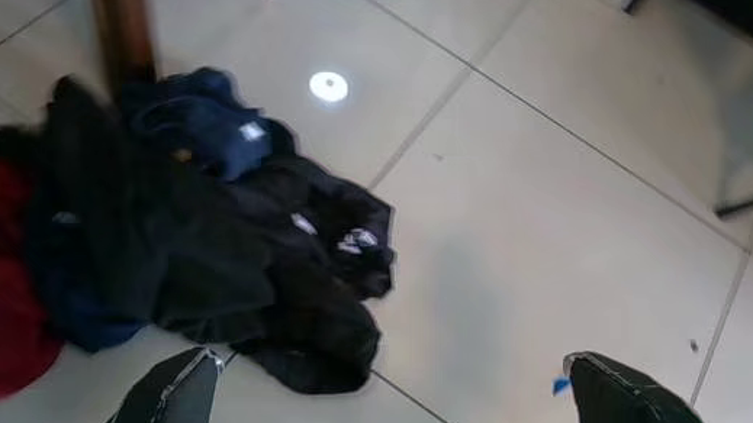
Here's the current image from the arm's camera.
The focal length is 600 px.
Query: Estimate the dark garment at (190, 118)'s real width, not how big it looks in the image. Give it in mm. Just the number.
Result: 198
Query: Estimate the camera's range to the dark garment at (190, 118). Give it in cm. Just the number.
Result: 75.7
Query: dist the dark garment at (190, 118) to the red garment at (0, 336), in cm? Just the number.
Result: 35.3
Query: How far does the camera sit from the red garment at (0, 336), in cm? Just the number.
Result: 71.1
